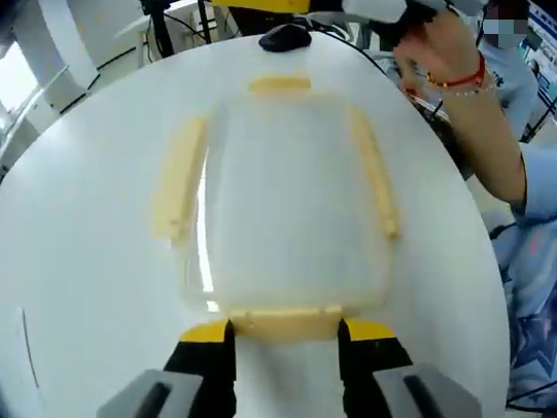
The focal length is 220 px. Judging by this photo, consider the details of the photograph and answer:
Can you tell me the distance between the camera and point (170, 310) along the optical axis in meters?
0.14

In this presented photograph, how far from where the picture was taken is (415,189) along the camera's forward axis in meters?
0.18

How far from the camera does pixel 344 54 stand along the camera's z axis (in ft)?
1.01

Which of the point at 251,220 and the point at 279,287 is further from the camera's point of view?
the point at 251,220

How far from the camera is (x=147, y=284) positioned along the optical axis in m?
0.15

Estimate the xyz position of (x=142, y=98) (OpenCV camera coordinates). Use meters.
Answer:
(-0.233, -0.193, 0.284)

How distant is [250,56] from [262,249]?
13.36 inches

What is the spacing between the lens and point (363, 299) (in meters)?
0.14

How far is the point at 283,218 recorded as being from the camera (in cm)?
16.8

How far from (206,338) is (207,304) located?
6.4 centimetres

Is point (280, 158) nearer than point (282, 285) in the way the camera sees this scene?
No

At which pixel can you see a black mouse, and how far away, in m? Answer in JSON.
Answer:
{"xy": [285, 39], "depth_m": 0.301}

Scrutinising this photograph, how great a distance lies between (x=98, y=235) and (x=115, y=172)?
8.2cm

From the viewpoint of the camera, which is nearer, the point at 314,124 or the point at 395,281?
the point at 395,281

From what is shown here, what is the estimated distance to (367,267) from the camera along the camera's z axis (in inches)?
5.80

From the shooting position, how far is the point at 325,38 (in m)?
0.35

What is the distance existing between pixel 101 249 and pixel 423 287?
30.6cm

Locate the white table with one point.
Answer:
[72, 284]

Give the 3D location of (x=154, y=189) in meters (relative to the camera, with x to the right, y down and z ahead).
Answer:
(-0.124, -0.021, 0.193)

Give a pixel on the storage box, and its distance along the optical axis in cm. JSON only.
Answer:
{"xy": [283, 197], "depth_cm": 17.7}
